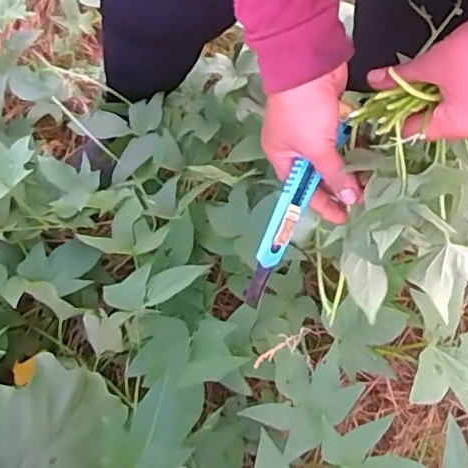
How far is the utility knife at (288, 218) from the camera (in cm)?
48.5
